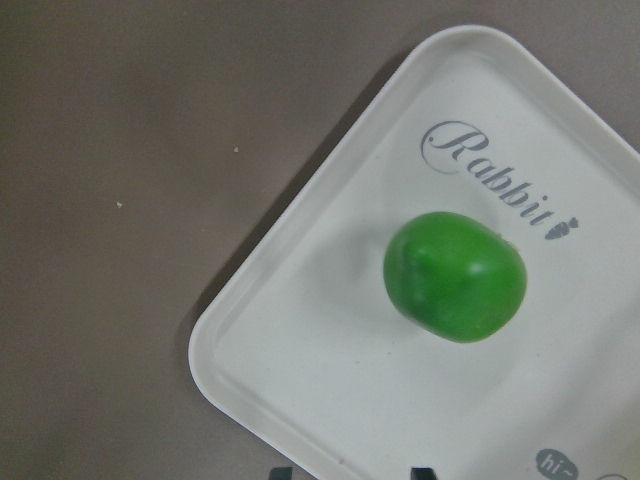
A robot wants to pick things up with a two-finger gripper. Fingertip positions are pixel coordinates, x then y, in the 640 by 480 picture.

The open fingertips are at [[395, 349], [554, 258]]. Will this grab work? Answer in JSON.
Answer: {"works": true}

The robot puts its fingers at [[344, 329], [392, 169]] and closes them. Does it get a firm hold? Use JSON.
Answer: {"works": false, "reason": "slips"}

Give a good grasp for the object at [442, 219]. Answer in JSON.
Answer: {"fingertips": [[390, 330], [505, 211]]}

